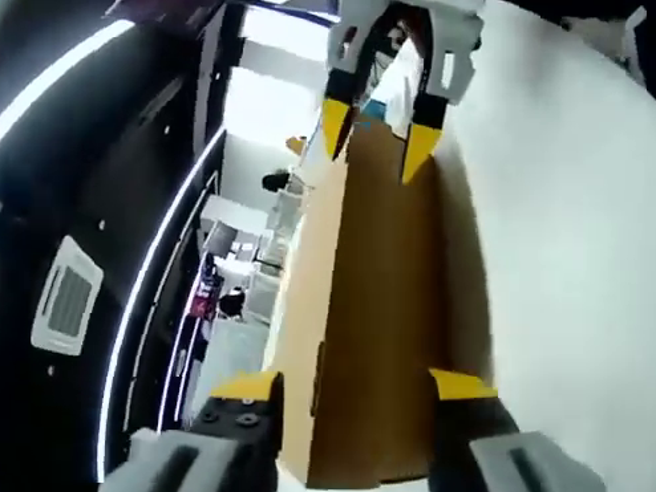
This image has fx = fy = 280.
**Question:** is the camera less than 230 millimeters away from the surface at (331,414)
A: No B: Yes
**Answer:** B

**Question:** how far away is the surface at (450,257) from the camera in this shot
A: 102 millimeters B: 51 millimeters C: 202 millimeters
**Answer:** C

**Question:** Which is the far one, the surface at (138,122) or the surface at (242,222)?
A: the surface at (138,122) B: the surface at (242,222)
**Answer:** B

**Question:** Can you see whether the surface at (153,316) or the surface at (418,240) is farther from the camera?
A: the surface at (153,316) B: the surface at (418,240)
**Answer:** A

**Question:** What depth does the camera see the surface at (456,415) at?
A: 42 millimeters B: 70 millimeters
**Answer:** B

**Question:** Please determine how far apart the surface at (456,415) and the surface at (153,316) are.
A: 2795 millimeters B: 5381 millimeters
**Answer:** B

